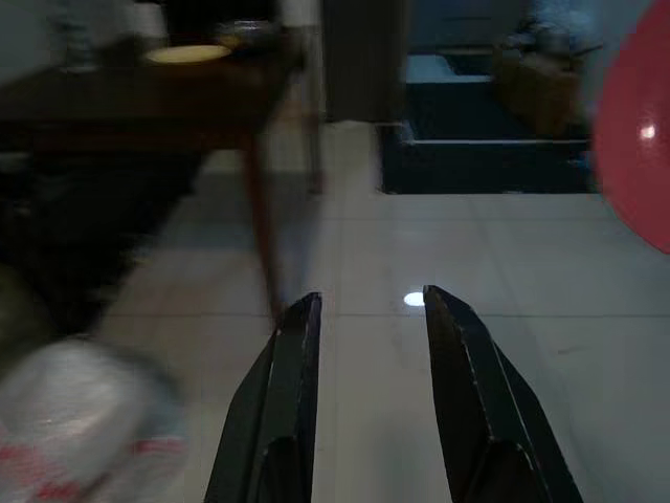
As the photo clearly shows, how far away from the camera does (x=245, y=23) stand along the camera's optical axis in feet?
4.076

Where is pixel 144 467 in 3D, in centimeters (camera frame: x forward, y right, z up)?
(93.3, -42.0, -46.4)

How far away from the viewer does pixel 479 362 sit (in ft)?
0.258

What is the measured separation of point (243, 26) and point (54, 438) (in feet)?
3.636

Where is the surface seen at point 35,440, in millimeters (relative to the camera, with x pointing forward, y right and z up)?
(794, -558, -343)

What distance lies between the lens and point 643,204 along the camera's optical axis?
299 millimetres

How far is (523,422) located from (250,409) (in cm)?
4.5

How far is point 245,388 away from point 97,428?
0.935m

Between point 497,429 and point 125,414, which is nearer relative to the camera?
point 497,429

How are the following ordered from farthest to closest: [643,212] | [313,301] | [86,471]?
[86,471]
[643,212]
[313,301]

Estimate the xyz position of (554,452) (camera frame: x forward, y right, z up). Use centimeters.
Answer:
(6.6, 3.3, -3.0)

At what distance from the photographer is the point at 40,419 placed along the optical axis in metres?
0.815

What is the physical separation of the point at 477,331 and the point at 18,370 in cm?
106.4

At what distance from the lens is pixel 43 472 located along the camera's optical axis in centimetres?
77.6

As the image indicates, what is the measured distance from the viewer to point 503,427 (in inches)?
2.66

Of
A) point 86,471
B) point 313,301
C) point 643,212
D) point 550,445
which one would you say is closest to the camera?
point 550,445

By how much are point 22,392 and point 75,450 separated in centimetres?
16.3

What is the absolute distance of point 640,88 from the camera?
0.298m

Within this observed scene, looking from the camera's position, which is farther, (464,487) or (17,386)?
(17,386)

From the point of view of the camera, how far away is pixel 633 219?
0.990 feet

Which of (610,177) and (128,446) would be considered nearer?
(610,177)

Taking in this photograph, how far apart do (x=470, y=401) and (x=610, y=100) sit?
1.058 feet

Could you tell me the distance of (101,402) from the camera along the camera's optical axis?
858mm
